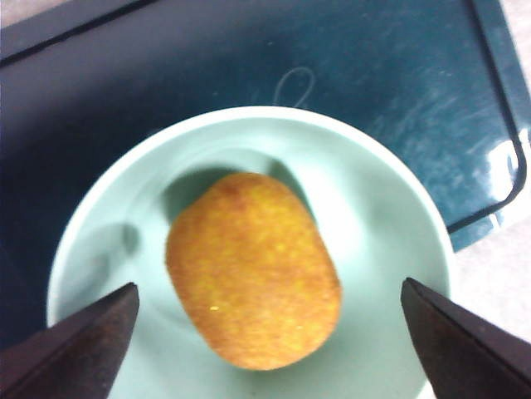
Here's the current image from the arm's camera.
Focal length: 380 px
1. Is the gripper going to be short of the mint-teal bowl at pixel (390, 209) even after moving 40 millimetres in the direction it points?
no
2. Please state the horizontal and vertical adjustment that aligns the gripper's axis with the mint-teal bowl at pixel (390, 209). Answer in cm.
4.1 centimetres right, 2.1 centimetres up
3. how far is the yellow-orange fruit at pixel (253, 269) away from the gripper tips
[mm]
around 10 millimetres
